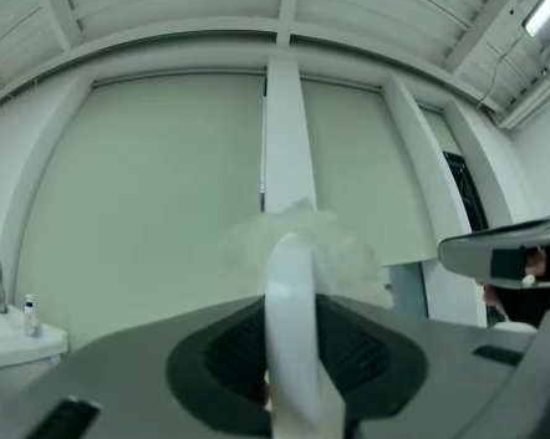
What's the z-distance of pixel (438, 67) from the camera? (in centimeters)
102.1 centimeters.
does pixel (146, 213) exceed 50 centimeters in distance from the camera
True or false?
True.
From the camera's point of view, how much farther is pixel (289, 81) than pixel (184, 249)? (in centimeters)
17.4 centimeters.
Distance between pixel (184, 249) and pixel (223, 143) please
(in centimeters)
59.3 centimeters.
